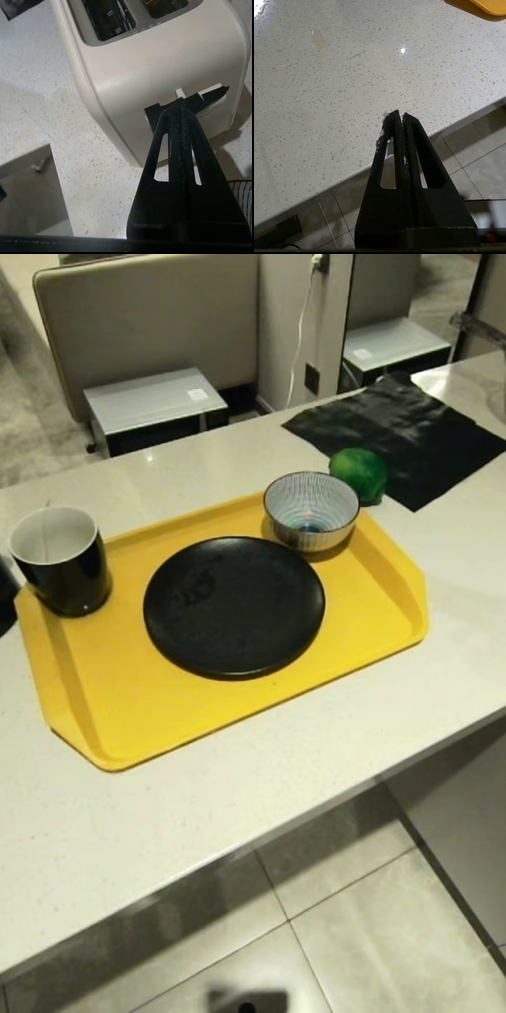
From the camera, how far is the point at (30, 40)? Approx. 432 millimeters
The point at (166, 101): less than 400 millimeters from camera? Yes
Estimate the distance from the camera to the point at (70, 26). Approx. 176 millimeters
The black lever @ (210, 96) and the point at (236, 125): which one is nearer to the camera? The black lever @ (210, 96)
